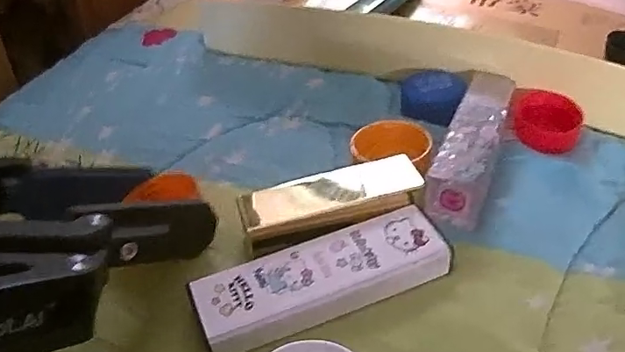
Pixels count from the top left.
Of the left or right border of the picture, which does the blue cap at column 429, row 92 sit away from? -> Left
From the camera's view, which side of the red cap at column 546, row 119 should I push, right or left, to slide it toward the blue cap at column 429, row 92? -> Right
